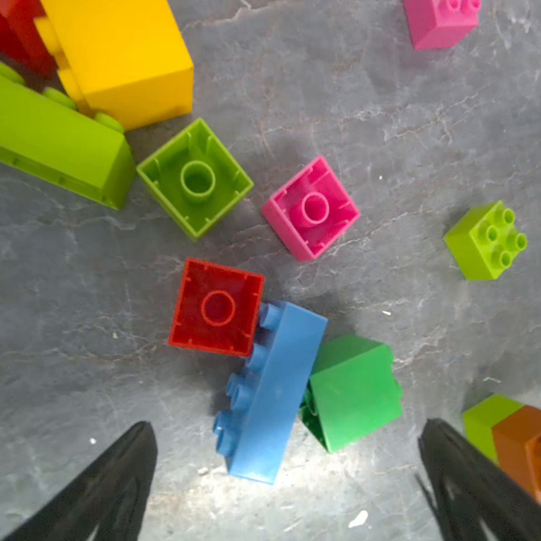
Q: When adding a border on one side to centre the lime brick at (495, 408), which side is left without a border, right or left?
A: left
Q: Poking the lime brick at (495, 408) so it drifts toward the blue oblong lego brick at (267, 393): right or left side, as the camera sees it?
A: right
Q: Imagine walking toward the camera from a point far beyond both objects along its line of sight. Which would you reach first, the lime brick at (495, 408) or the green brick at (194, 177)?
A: the lime brick
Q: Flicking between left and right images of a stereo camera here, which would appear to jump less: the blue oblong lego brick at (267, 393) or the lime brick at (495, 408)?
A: the lime brick
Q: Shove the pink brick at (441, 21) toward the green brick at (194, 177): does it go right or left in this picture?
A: left
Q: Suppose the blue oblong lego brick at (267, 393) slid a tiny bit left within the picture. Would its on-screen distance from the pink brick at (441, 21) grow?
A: yes
